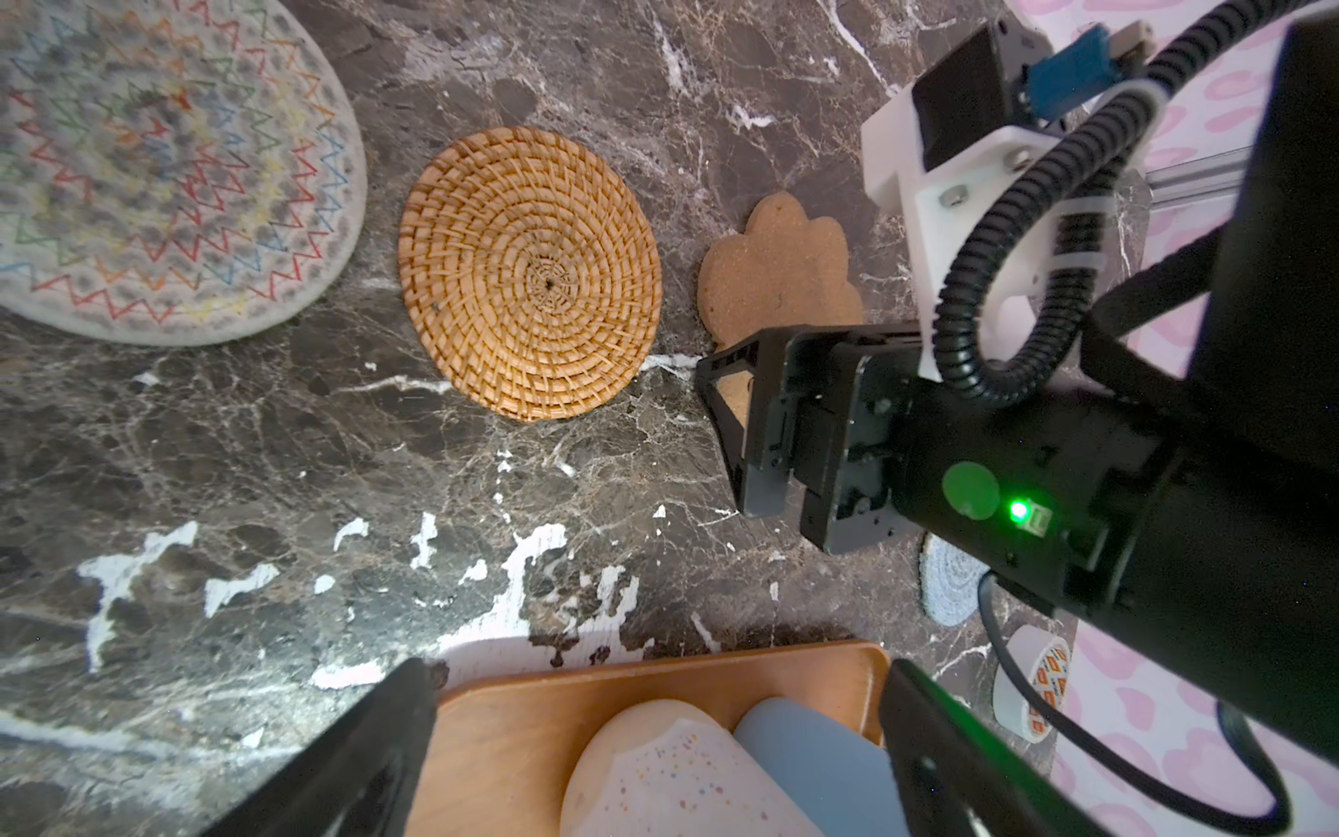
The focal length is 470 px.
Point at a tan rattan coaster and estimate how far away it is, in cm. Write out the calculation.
Location: (527, 245)
Endpoints: (413, 322), (647, 222)
Size in the image = sqrt((647 - 413)^2 + (322 - 222)^2) = 254 px
Actual size: about 10.4 cm
Distance from the camera = focal length * actual size / size in the image = 470 * 10.4 / 254 = 19.2 cm
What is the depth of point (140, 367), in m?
0.138
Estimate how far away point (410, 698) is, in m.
0.086
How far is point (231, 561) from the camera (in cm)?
15.2
